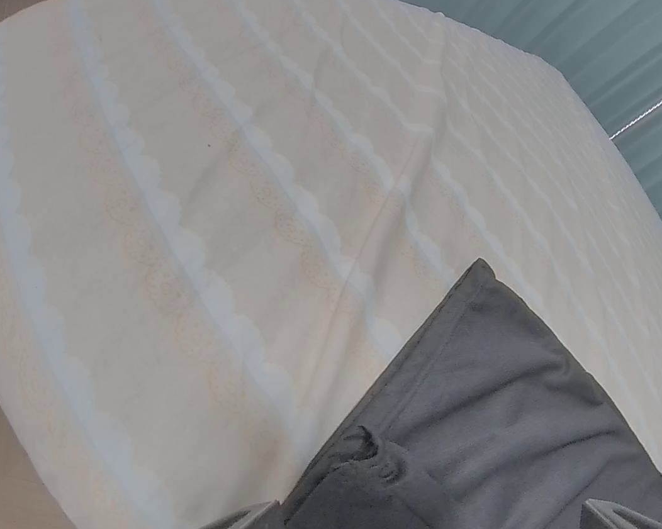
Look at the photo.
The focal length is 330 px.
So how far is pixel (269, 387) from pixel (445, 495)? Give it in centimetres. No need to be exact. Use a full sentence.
The Euclidean distance from pixel (269, 387) to pixel (445, 495) measures 11 cm.

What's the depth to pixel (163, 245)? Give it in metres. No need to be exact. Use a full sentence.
The estimated depth of pixel (163, 245) from the camera is 0.17 m.

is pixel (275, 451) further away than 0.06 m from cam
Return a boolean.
true

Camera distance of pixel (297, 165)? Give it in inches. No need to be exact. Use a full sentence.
Pixel (297, 165) is at a depth of 9 in.

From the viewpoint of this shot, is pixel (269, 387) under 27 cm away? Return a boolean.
true

